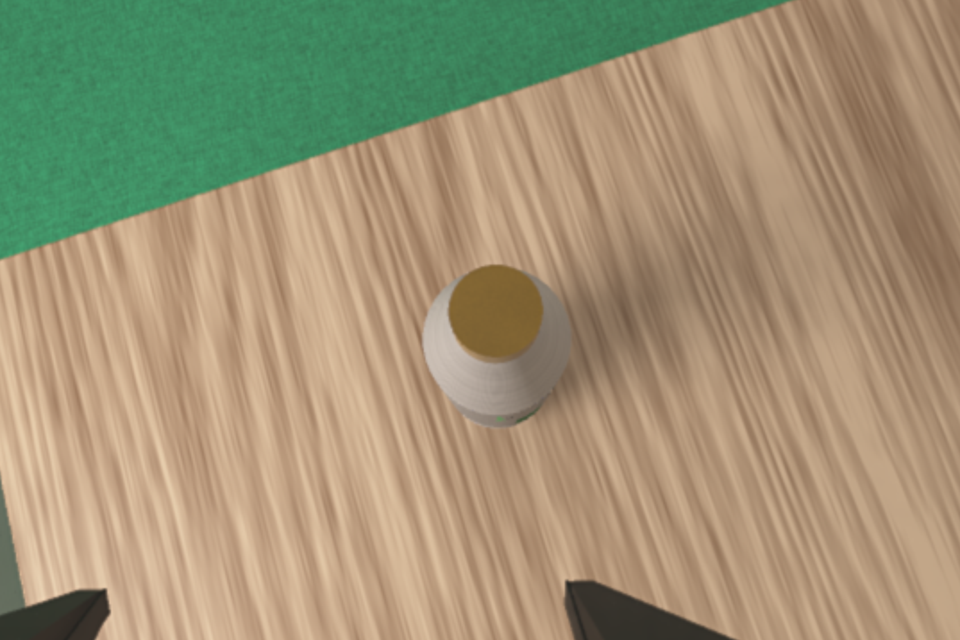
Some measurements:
Query: Quick one: in the hand's frame, is the bottle up or down from the tool line, and how far? No need to be exact. Tell me briefly.
Result: Looks like 4 cm up.
Query: What is the up/down distance the TCP must travel in the tool frame to align with the spot at 862,218? No need to be exact. Answer in a sentence.
Result: Jog 6 cm up.
Query: Along the direction of approach, how far does the bottle lie ahead of the tips? No need to be exact. Tell me briefly.
Result: About 8 cm.
Query: What is the projected distance from the fingertips to the spot at 862,218 along the approach direction? No need to be exact. Tell me briefly.
Result: About 24 cm, forward only.
